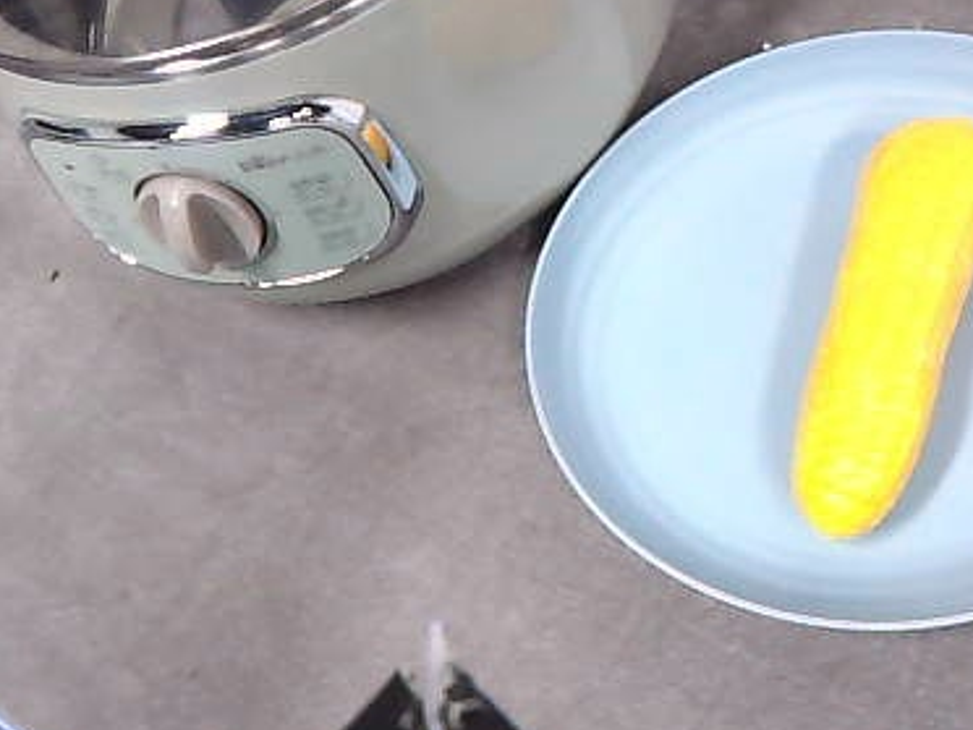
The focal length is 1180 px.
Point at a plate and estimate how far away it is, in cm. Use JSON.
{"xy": [673, 346], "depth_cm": 38.4}
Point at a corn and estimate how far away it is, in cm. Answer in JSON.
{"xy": [906, 317], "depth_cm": 33.0}
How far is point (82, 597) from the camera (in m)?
0.417
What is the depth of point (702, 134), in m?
0.402
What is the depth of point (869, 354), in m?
0.329
